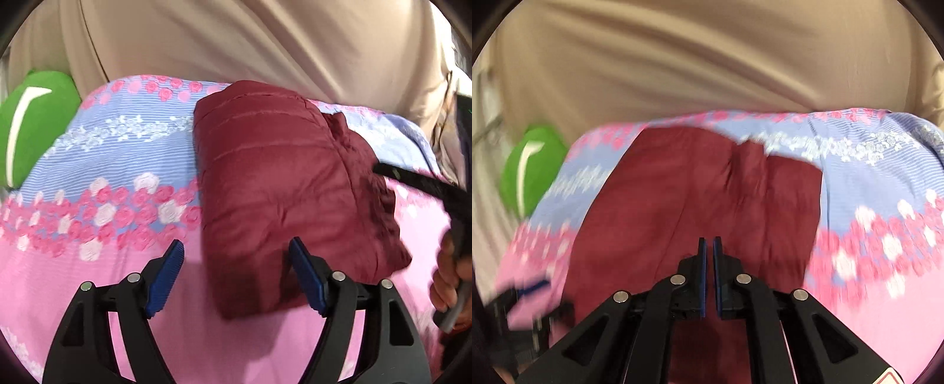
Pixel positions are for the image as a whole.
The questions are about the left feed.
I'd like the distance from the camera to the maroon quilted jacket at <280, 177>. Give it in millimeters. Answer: Approximately 164 millimeters
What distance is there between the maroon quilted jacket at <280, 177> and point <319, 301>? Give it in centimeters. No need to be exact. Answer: Approximately 12 centimeters
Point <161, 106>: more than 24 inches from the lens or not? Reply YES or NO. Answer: NO
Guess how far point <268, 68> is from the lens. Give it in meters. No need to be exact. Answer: Approximately 0.37 meters
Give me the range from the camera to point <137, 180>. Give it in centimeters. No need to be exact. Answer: Approximately 25 centimeters
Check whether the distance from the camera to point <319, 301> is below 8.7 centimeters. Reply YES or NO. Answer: YES
